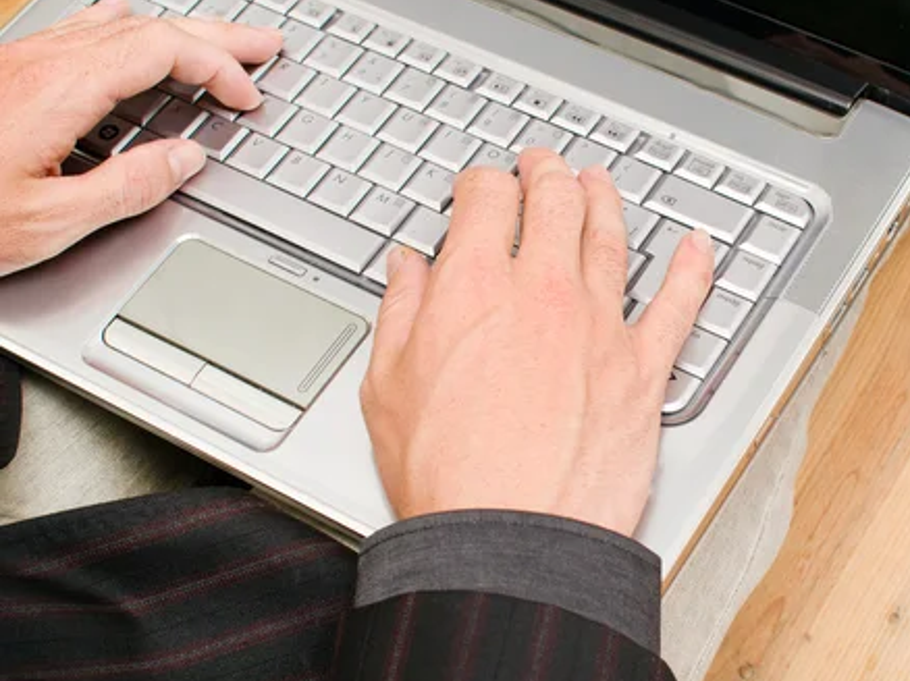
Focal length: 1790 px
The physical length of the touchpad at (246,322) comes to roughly 8.6 centimeters.
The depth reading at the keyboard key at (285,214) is 73.5 centimeters.
